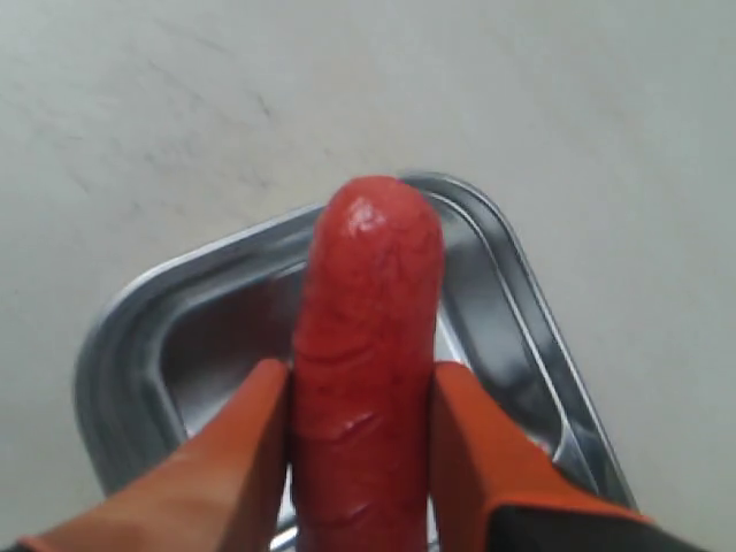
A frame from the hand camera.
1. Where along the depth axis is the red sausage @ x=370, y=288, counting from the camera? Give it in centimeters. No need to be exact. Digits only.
10
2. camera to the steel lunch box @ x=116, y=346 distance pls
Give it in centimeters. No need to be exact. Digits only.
21
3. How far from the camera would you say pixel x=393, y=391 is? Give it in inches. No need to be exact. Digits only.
4
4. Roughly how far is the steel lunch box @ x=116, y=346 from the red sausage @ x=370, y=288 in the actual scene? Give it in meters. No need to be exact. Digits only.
0.15
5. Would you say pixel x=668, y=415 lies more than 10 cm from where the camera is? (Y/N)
Y
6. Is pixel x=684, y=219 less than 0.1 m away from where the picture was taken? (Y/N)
N
